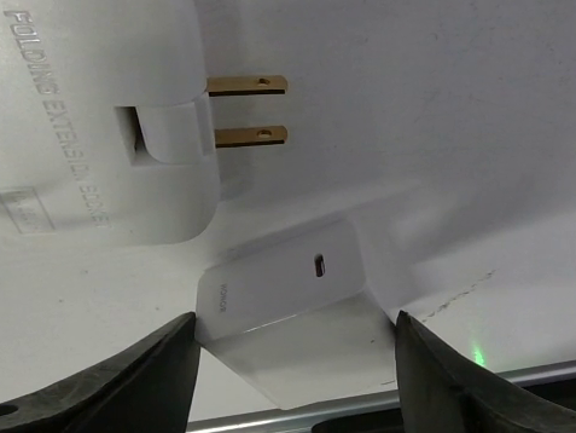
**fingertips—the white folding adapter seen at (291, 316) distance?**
1.9 cm.

